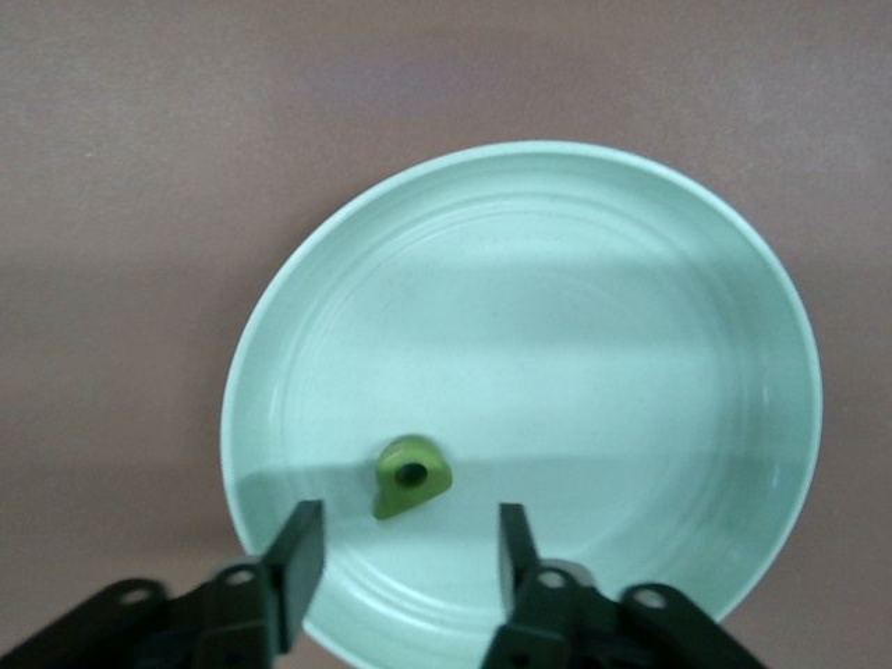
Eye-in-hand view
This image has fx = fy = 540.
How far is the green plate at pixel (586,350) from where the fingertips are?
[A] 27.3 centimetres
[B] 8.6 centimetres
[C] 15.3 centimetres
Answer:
B
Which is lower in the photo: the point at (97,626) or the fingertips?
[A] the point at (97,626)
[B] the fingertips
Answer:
A
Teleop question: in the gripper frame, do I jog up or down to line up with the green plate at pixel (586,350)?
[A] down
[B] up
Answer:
B
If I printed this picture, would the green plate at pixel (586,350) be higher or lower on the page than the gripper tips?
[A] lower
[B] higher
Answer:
B
